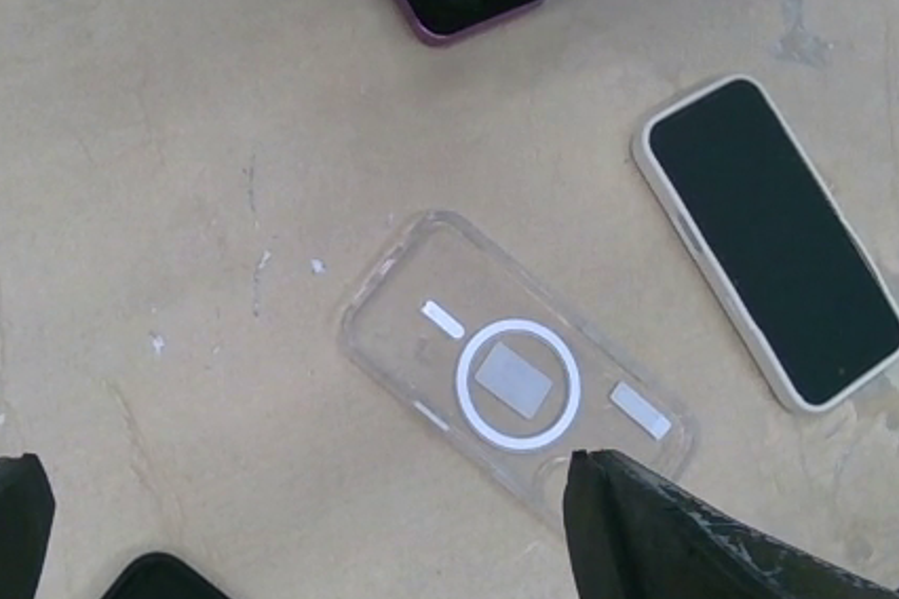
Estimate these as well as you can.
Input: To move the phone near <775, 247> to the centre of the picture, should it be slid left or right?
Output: Left
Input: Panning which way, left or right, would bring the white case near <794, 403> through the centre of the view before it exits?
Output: Right
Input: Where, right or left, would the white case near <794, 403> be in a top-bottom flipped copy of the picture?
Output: Right
